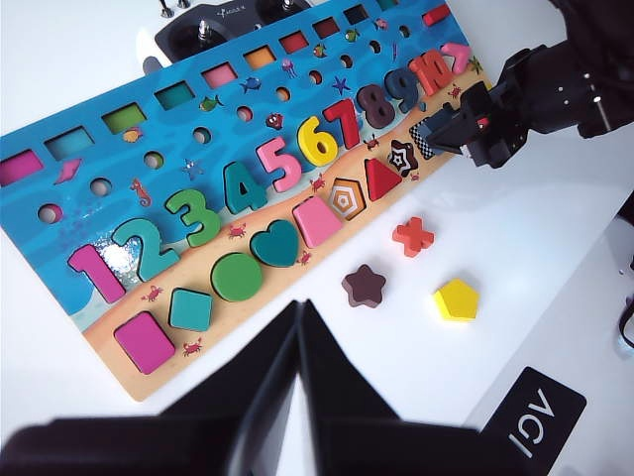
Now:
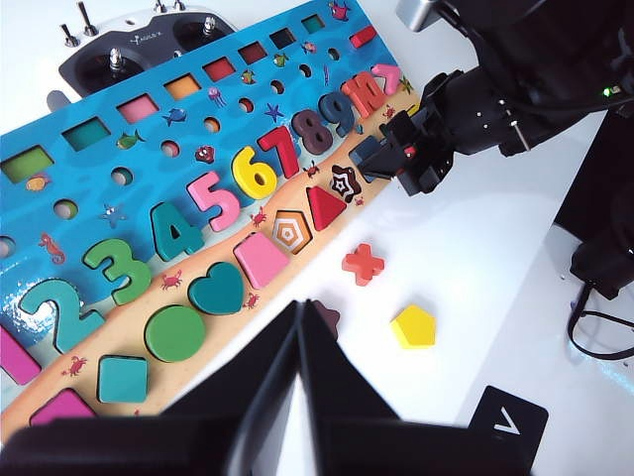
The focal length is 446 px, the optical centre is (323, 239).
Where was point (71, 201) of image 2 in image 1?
[159, 154]
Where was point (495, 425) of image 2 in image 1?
[530, 405]
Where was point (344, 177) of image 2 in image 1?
[402, 152]
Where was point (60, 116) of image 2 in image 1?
[154, 78]
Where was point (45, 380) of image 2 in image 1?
[128, 302]
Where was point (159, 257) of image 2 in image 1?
[228, 209]
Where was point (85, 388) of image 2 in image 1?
[159, 313]
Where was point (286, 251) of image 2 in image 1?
[341, 216]
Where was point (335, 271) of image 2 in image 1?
[385, 240]
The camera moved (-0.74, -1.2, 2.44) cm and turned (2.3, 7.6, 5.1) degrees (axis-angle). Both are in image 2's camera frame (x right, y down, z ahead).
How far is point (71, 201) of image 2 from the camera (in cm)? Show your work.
In image 1: (159, 154)
Lens distortion: small
With the camera's turn undone = (159, 154) rotated by (-2.3, -7.6, -5.1) degrees = (83, 186)
Disparity in y = 186 − 201 = -15 px
Pixels from centre = 186 − 239 = -53 px
Depth = (focal length × move down − pixels from centre × move ahead) / disparity = (446 × (-1.2) − (-53) × 2.44) / (-15) = (-535.2 − (-129.32)) / (-15) = -405.88 / (-15) = 27.1 cm
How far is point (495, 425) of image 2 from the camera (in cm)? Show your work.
In image 1: (530, 405)
Lens distortion: small
With the camera's turn undone = (530, 405) rotated by (-2.3, -7.6, -5.1) degrees = (478, 400)
Disparity in y = 400 − 425 = -25 px
Pixels from centre = 400 − 239 = 161 px
Depth = (focal length × move down − pixels from centre × move ahead) / disparity = (446 × (-1.2) − 161 × 2.44) / (-25) = (-535.2 − 392.84) / (-25) = -928.04 / (-25) = 37.1 cm
